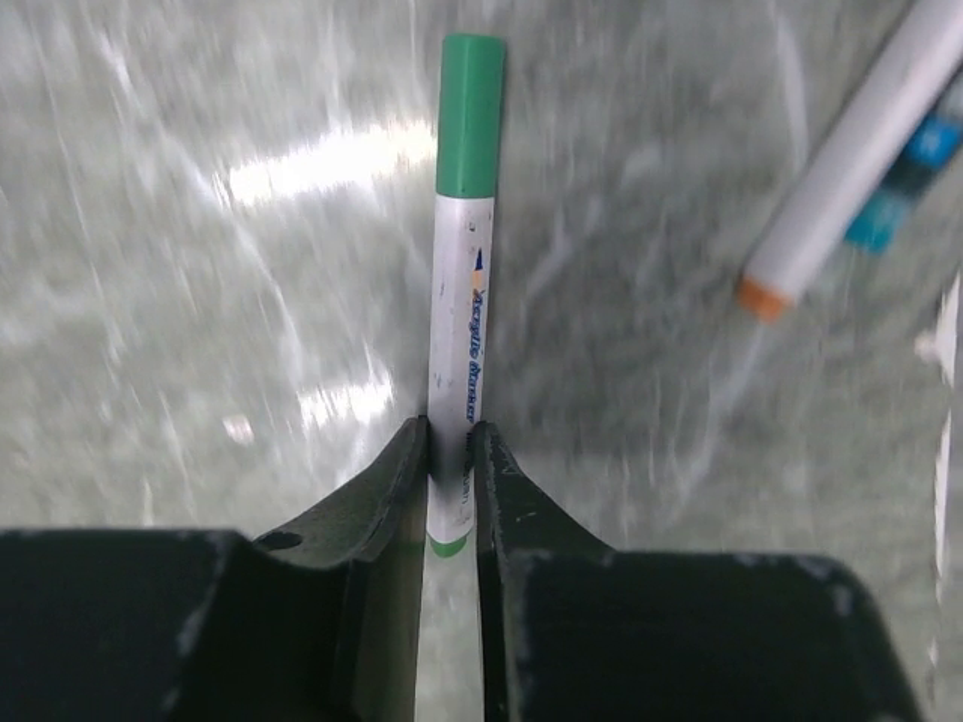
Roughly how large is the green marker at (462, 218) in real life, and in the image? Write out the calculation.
Physical size ≈ 12.5 cm
Endpoints: (442, 555), (474, 36)
Size in the image = sqrt((474 - 442)^2 + (555 - 36)^2) = 520 px
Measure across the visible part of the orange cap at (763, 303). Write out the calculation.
Physical size ≈ 1.1 cm
Endpoints: (738, 288), (780, 313)
Size in the image = sqrt((780 - 738)^2 + (313 - 288)^2) = 49 px
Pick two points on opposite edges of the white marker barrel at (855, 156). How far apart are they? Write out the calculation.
Physical size ≈ 1.3 cm
Endpoints: (827, 138), (883, 174)
Size in the image = sqrt((883 - 827)^2 + (174 - 138)^2) = 67 px
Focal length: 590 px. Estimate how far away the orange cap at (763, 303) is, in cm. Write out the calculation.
Depth = focal length * physical size / size in the image = 590 * 1.1 / 49 = 13.2 cm
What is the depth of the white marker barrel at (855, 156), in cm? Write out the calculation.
Depth = focal length * physical size / size in the image = 590 * 1.3 / 67 = 11.4 cm
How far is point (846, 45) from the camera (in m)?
0.118
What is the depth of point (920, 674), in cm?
18.1
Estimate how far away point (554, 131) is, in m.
0.126
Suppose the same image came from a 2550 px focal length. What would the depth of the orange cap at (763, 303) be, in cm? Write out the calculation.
Depth = focal length * physical size / size in the image = 2550 * 1.1 / 49 = 57.2 cm
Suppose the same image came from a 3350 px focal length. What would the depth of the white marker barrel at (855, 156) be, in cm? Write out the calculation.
Depth = focal length * physical size / size in the image = 3350 * 1.3 / 67 = 65.0 cm
